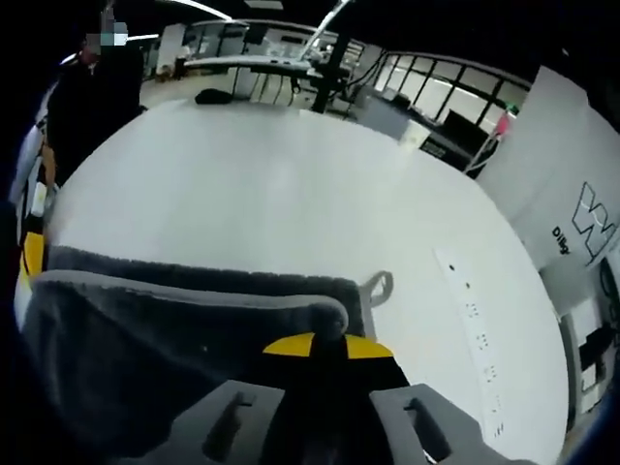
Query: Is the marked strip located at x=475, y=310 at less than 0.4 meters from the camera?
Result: yes
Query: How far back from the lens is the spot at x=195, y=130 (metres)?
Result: approx. 0.257 meters
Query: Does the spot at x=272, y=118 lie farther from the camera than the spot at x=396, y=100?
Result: no
